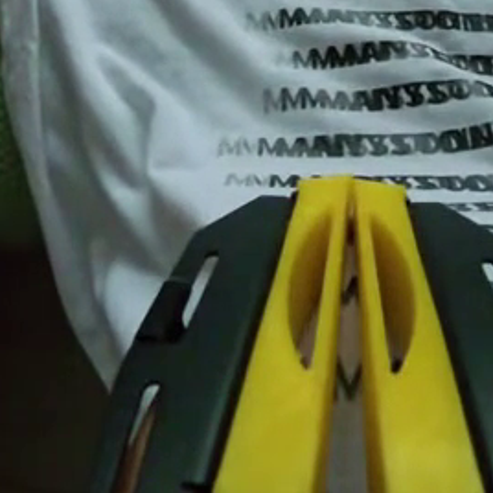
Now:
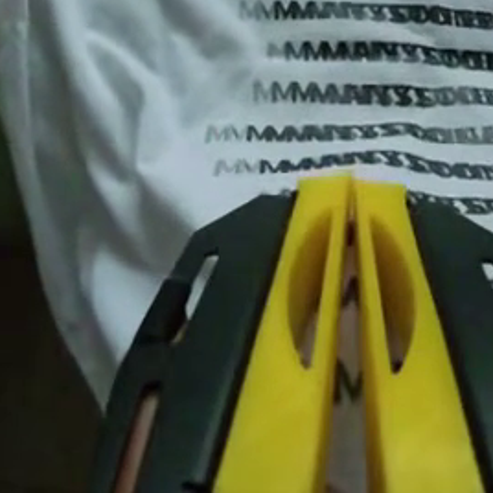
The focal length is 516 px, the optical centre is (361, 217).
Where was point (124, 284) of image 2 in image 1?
[138, 290]
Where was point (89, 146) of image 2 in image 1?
[99, 156]
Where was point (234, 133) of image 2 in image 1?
[245, 146]
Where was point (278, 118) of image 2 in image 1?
[288, 129]
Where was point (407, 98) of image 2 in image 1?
[418, 99]
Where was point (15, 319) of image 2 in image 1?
[52, 327]
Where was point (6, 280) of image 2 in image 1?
[44, 290]
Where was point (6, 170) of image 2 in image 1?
[21, 182]
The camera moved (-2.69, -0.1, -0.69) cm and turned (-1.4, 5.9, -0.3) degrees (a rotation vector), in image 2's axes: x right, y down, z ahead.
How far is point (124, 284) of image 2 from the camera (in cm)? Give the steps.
Match in image 1: (138, 290)
Lens distortion: too large to triangulate
Depth by eye ≈ 25.8 cm
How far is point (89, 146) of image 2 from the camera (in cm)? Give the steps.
Match in image 1: (99, 156)
Lens distortion: too large to triangulate
Depth by eye ≈ 25.1 cm
